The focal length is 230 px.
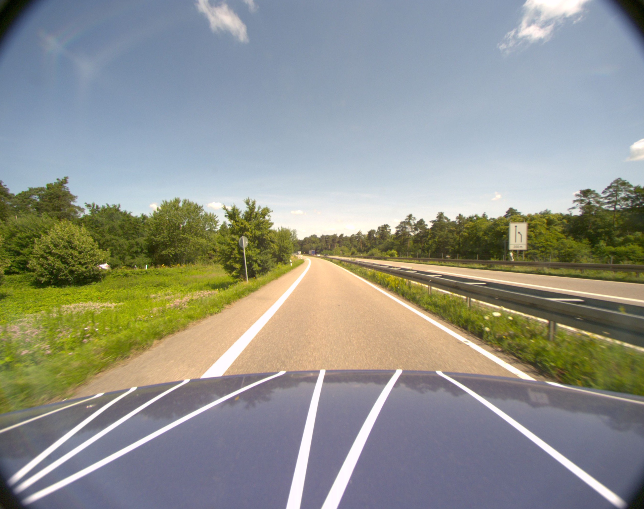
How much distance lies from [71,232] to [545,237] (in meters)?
93.8

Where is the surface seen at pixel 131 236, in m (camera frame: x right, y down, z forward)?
(-36.95, -3.91, 43.58)

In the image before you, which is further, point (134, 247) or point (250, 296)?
point (134, 247)

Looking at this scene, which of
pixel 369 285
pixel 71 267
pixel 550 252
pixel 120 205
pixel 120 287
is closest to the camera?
pixel 369 285

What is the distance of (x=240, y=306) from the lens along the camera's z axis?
7824mm

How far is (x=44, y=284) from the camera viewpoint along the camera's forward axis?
24119mm

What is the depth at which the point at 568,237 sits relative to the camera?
58784mm

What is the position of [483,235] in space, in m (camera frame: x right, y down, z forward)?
(50.41, -6.69, 70.96)

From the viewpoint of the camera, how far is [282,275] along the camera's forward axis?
59.5 feet

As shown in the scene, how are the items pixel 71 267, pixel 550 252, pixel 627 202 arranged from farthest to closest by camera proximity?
1. pixel 627 202
2. pixel 550 252
3. pixel 71 267

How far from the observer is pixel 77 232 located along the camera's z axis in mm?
24505

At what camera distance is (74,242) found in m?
23.8

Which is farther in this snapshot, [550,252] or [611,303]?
[550,252]

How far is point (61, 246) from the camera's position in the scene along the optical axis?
22.8m

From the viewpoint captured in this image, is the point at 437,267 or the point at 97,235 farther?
the point at 97,235

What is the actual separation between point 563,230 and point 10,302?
115m

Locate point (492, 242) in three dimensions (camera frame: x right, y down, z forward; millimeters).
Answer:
(51953, -4347, 69388)

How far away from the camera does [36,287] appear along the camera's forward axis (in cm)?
2313

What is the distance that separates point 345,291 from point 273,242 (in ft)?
35.9

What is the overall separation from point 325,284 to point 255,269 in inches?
289

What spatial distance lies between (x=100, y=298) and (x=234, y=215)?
11.8 m

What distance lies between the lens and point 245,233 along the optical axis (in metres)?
17.9

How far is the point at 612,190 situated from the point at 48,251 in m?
116
